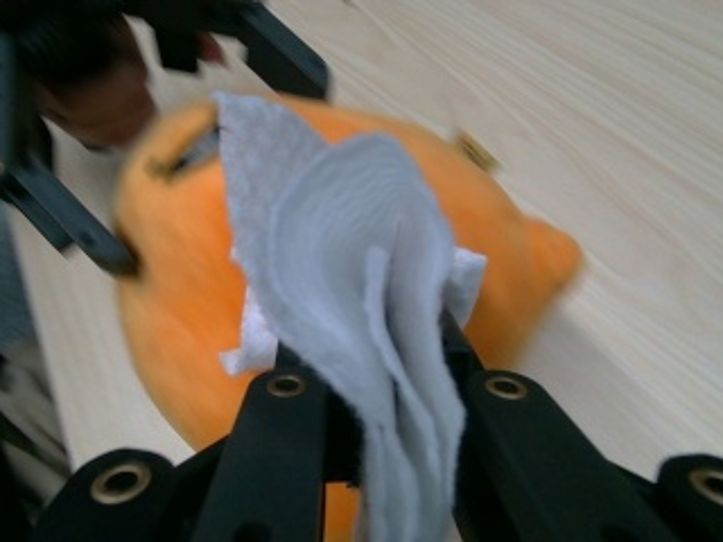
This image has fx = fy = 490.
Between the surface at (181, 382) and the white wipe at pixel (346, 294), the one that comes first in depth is the white wipe at pixel (346, 294).
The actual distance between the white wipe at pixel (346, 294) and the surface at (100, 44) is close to 15.7 cm.
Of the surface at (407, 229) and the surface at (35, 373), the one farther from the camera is the surface at (35, 373).
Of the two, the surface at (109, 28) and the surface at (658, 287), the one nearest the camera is the surface at (109, 28).
